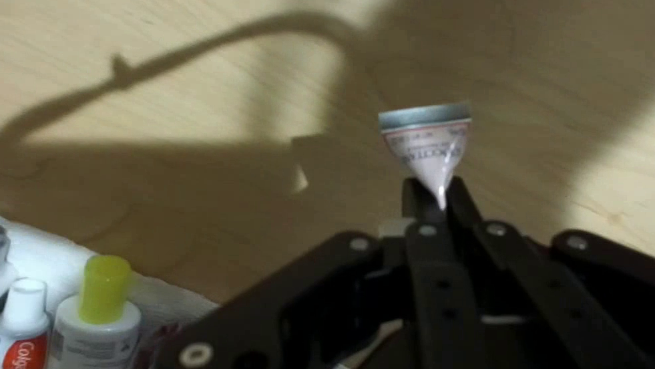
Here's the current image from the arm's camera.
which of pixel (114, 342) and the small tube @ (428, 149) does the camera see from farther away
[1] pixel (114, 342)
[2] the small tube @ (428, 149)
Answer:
[1] pixel (114, 342)
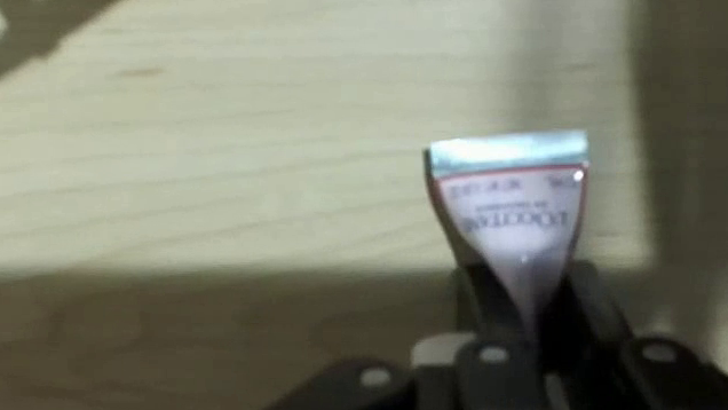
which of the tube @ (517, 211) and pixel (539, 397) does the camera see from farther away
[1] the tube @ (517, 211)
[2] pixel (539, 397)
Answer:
[1] the tube @ (517, 211)
